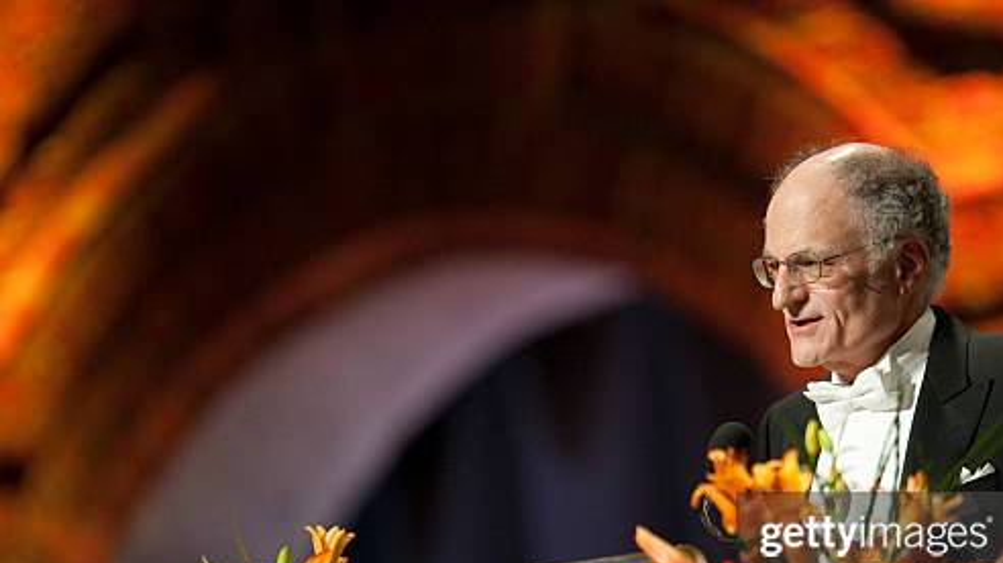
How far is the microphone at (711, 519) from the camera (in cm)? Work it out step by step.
Opposite edges: (736, 421), (713, 537)
Physical size across the line of sight ≈ 11.2 cm
Apparent size = √((736 - 713)² + (537 - 421)²) = 118 px
Focal length ≈ 8600 px
Depth = focal length · physical size / apparent size = 8600 · 11.2 / 118 = 816.3 cm
